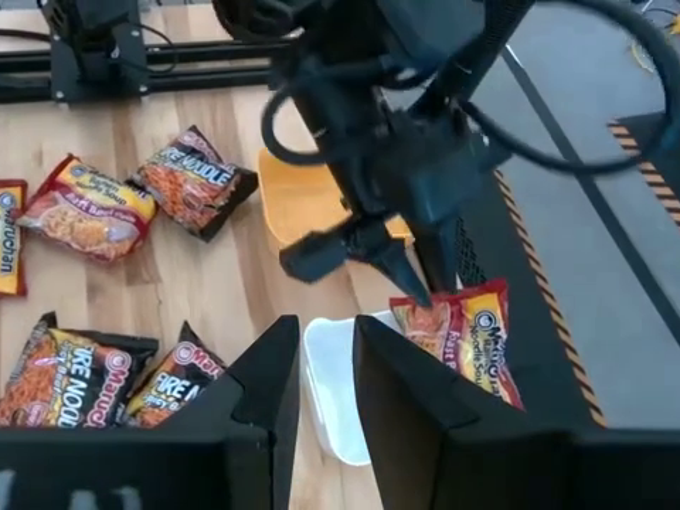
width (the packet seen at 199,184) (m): 0.116
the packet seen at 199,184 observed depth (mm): 545
